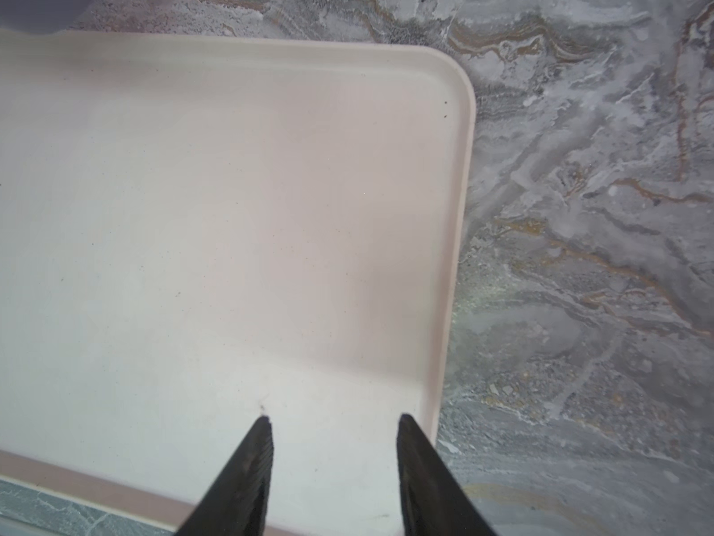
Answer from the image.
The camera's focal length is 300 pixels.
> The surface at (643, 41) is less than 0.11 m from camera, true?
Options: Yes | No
No
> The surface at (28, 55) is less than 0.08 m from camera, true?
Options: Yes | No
No
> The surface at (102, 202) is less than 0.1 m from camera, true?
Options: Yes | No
No
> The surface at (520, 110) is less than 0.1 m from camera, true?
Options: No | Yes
No
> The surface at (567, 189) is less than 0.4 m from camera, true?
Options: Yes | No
Yes
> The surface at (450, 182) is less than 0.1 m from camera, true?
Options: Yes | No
No
